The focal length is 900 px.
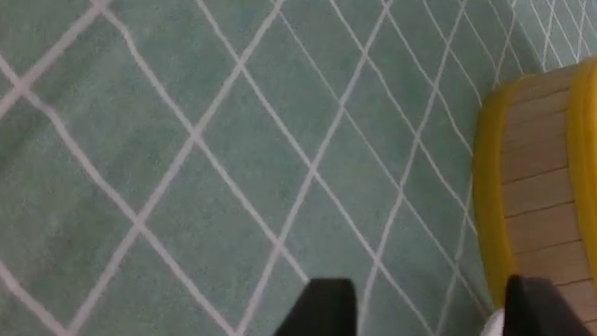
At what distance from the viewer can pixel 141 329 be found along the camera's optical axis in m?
0.251

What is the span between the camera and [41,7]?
25.0 centimetres

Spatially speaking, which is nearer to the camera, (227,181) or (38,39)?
(38,39)

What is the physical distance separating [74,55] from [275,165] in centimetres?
8.9

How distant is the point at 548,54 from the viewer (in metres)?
0.619

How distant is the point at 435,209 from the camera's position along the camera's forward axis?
412 millimetres

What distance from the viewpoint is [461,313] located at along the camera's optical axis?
405 mm

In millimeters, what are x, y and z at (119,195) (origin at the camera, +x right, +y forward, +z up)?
(-49, 258, -7)

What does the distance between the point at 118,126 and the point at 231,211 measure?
5.0 centimetres

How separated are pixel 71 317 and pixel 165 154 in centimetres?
6.0

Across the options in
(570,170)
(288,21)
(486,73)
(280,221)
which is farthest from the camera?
(486,73)

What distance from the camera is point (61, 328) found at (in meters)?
0.231

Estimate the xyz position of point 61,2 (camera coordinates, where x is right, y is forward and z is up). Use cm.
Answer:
(-6.5, 25.7, 4.6)

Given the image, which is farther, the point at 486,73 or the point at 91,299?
the point at 486,73

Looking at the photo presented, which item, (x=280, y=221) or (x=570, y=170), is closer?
(x=280, y=221)

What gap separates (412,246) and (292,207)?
83 millimetres

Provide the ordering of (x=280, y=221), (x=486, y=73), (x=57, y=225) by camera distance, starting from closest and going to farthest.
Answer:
1. (x=57, y=225)
2. (x=280, y=221)
3. (x=486, y=73)

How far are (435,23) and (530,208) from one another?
110 mm

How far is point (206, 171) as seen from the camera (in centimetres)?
28.9

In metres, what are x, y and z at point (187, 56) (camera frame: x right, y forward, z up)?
(-0.035, 0.294, 0.036)

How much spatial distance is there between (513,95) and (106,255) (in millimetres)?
297

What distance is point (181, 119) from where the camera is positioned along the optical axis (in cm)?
28.6

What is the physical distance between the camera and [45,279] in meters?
0.232
